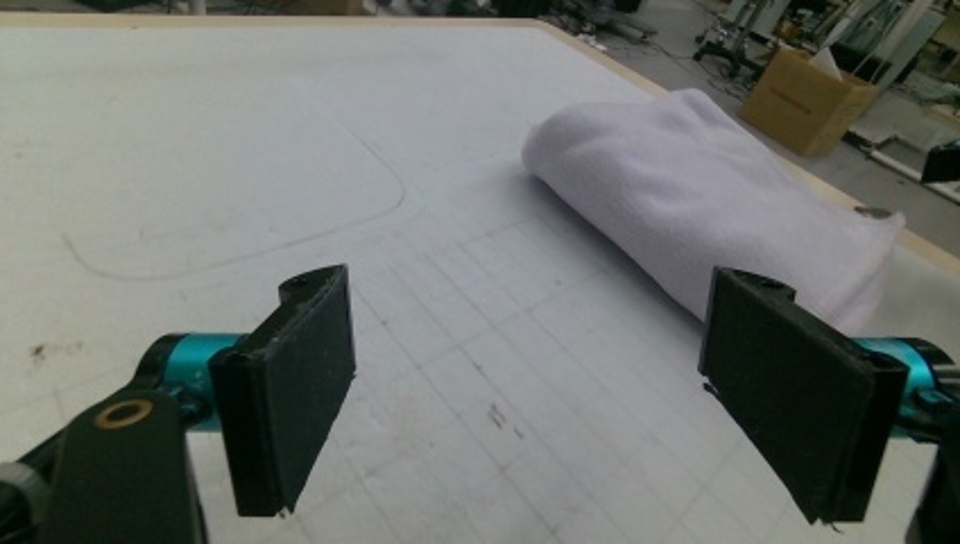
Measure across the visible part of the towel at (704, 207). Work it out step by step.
True size: about 17.9 cm
Edge pixels: (555, 115), (871, 310)
Size in pixels = sqrt((871 - 555)^2 + (310 - 115)^2) = 371 px
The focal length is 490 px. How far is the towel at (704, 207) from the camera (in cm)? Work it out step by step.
Depth = focal length * true size / size in pixels = 490 * 17.9 / 371 = 23.6 cm
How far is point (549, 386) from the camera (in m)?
0.188
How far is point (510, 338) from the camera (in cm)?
20.1
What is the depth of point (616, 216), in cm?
24.3
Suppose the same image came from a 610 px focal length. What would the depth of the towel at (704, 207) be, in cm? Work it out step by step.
Depth = focal length * true size / size in pixels = 610 * 17.9 / 371 = 29.4 cm
